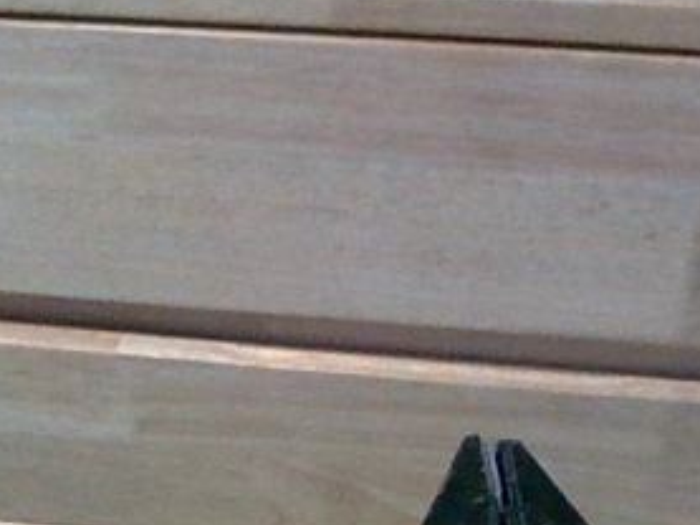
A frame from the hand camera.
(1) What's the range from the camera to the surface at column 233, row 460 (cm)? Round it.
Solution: roughly 50 centimetres
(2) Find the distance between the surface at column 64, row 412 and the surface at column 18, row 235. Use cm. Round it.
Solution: roughly 10 centimetres
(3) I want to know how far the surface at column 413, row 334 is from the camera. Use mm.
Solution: roughly 455 millimetres
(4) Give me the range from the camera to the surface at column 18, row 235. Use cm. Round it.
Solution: roughly 45 centimetres
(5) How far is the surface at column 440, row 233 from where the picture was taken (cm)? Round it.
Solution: roughly 41 centimetres
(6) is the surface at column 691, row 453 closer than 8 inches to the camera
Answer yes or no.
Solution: no
